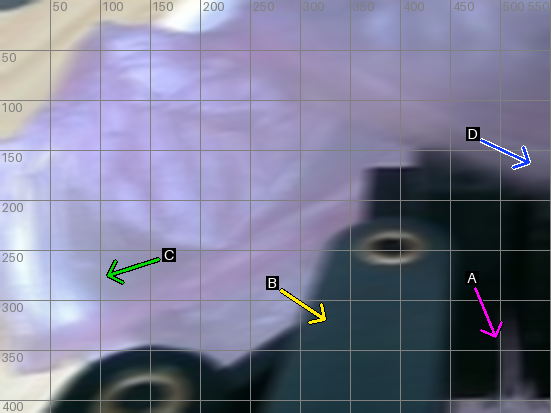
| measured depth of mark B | 68 millimetres |
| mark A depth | 86 millimetres |
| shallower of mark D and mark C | mark D |
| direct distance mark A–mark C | 66 millimetres |
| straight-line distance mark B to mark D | 31 millimetres |
